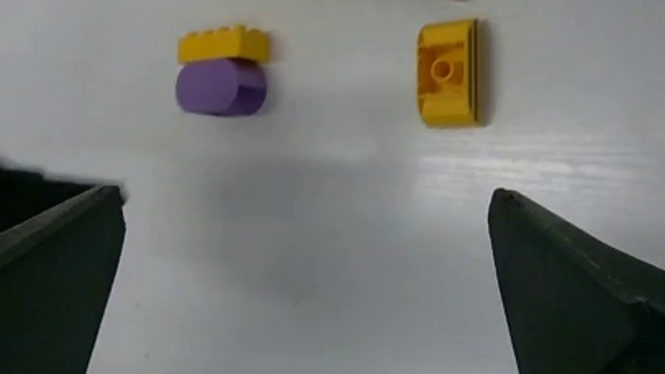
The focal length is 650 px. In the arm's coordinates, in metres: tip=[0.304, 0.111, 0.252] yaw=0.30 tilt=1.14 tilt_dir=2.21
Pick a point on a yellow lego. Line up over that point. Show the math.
Yellow lego: pixel (447, 46)
Going straight down, the gripper lands at: (581, 215)
Error right in the picture: about -0.063 m
Error up in the picture: about 0.095 m
Picture right, in the arm's axes = (cos(yaw), sin(yaw)) = (cos(0.30), sin(0.30)) = (0.955, 0.296)
Picture up, in the arm's axes = (-sin(yaw), cos(yaw)) = (-0.296, 0.955)
Move = error right * picture right + error up * picture up = -0.063 * (0.955, 0.296) + 0.095 * (-0.296, 0.955) = (-0.088, 0.072) m
Goal = tip + move = (0.304, 0.111) + (-0.088, 0.072) = (0.216, 0.183) m
Distance to move = sqrt((-0.088)^2 + 0.072^2) = 0.114 m
Already lined up (within 0.02 m)? 0.114 >= 0.02, so no
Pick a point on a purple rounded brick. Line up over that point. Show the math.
Purple rounded brick: pixel (218, 87)
Going straight down, the gripper lands at: (581, 215)
Error right in the picture: about -0.231 m
Error up in the picture: about 0.089 m
Picture right, in the arm's axes = (cos(yaw), sin(yaw)) = (cos(0.30), sin(0.30)) = (0.955, 0.296)
Picture up, in the arm's axes = (-sin(yaw), cos(yaw)) = (-0.296, 0.955)
Move = error right * picture right + error up * picture up = -0.231 * (0.955, 0.296) + 0.089 * (-0.296, 0.955) = (-0.247, 0.017) m
Goal = tip + move = (0.304, 0.111) + (-0.247, 0.017) = (0.057, 0.128) m
Distance to move = sqrt((-0.247)^2 + 0.017^2) = 0.248 m
Already lined up (within 0.02 m)? 0.248 >= 0.02, so no
